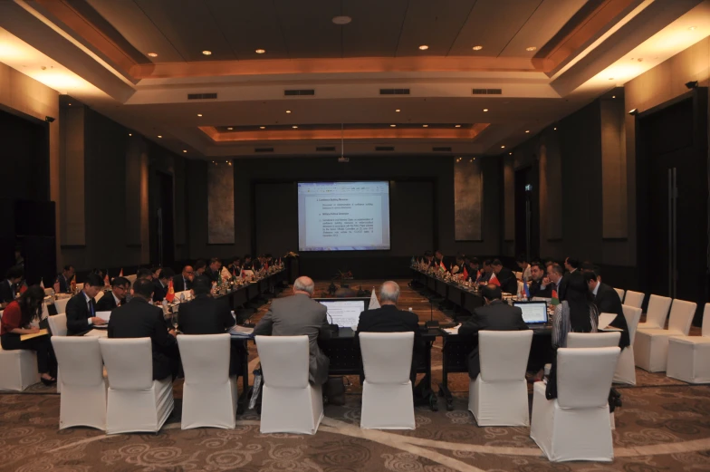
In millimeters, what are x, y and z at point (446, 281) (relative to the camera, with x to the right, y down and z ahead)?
(1699, 837, 10195)

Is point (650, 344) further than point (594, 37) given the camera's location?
No

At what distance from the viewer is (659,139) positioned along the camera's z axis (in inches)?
340

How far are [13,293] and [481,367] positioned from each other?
20.3 feet

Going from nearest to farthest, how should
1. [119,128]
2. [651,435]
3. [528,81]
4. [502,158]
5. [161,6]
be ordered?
[651,435] → [161,6] → [528,81] → [119,128] → [502,158]

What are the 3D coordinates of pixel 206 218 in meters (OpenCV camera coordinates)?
(-4.65, -0.54, 17.20)

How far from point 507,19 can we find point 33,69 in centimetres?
690

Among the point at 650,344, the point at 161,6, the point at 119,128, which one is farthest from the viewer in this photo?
the point at 119,128

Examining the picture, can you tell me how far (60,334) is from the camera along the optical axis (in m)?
5.07

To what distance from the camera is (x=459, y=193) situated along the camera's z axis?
17156 mm

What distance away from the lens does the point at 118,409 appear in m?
3.97

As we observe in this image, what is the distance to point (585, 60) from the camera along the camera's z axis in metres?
8.40

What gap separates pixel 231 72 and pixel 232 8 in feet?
8.86

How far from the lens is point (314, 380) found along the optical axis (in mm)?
4020

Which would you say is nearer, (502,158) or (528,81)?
(528,81)

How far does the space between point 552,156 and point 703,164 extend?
524 cm

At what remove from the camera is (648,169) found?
895cm

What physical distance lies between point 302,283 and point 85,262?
7.21 m

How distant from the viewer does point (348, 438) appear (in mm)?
3854

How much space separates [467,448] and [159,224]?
12835mm

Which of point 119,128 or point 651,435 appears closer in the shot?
point 651,435

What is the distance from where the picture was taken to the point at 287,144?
1622cm

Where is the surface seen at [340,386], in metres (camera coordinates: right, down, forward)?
(-0.13, 1.28, 4.69)
